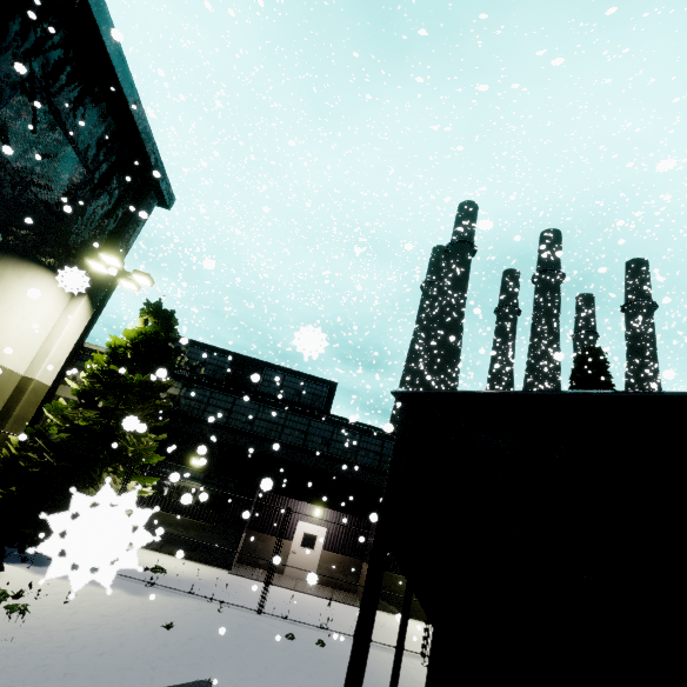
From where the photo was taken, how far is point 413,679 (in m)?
9.49

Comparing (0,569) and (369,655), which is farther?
(369,655)

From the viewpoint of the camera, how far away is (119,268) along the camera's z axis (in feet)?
49.3

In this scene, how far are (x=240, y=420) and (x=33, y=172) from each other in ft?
39.8

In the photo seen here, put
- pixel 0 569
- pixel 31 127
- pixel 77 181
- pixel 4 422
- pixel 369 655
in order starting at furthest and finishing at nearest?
pixel 77 181
pixel 4 422
pixel 31 127
pixel 369 655
pixel 0 569

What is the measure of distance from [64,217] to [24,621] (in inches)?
520

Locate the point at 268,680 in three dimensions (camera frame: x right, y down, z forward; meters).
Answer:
(-1.53, 6.86, 7.40)

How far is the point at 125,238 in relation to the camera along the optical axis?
1733 cm

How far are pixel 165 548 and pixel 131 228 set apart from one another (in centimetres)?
1428

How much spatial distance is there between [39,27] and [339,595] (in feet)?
75.2

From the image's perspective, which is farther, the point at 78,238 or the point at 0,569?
the point at 78,238

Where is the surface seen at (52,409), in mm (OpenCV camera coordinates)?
(-9827, 2279, 12662)

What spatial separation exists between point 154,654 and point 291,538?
1176cm

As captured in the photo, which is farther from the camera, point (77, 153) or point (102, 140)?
point (102, 140)

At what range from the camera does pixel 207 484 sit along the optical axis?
17067 mm

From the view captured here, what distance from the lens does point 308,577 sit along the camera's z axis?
199 inches

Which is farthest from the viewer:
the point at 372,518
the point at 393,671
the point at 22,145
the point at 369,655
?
the point at 22,145

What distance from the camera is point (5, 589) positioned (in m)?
7.80

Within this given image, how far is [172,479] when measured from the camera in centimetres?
473

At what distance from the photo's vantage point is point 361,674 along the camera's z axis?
242 centimetres

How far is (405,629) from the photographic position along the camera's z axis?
3.04 metres

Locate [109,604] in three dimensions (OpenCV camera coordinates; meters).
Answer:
(-5.76, 6.44, 9.06)

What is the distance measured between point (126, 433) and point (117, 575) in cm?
470
